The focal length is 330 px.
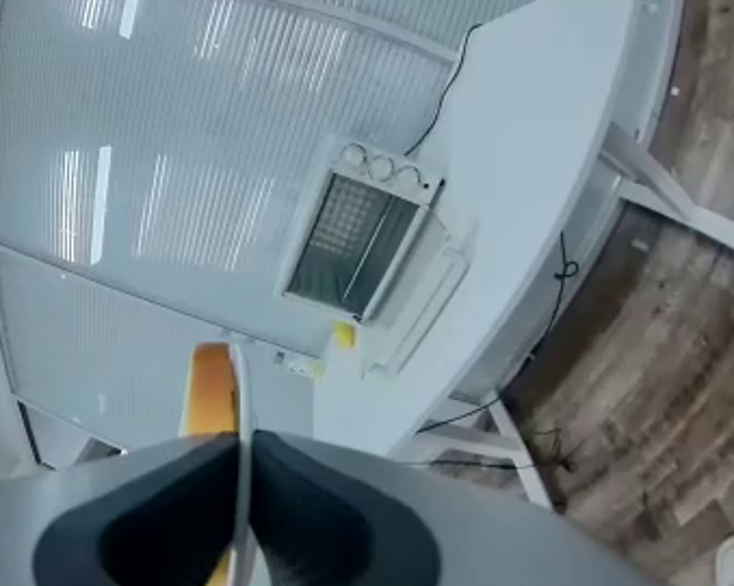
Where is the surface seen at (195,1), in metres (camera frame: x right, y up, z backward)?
(-0.398, 0.823, -0.617)

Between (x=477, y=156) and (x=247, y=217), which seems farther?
(x=247, y=217)

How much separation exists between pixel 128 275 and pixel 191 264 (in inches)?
10.86

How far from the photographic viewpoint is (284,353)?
1118mm

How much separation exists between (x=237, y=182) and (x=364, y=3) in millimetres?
634

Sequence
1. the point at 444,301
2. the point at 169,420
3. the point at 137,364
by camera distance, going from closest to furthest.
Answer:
the point at 444,301 → the point at 137,364 → the point at 169,420

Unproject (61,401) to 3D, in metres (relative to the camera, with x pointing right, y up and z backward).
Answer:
(-1.656, -0.681, -1.260)

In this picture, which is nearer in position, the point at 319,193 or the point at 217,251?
the point at 319,193

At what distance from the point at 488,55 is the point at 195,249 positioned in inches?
39.04

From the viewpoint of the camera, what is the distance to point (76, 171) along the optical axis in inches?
29.83

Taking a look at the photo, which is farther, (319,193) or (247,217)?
(247,217)

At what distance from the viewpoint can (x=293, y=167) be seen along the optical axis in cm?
90.8

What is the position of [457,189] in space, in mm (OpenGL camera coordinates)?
(191, 206, -677)

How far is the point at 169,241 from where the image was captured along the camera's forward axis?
3.106 feet

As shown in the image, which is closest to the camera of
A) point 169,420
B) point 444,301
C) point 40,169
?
point 444,301

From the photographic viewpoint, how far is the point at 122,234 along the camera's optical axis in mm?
902

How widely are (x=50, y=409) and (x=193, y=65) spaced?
6.788 feet

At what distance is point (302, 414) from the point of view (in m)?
1.401

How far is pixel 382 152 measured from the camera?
662mm

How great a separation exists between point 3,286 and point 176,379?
3.273 ft

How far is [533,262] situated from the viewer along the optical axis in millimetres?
445

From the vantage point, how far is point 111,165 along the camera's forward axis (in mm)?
780

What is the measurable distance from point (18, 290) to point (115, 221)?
0.747 meters
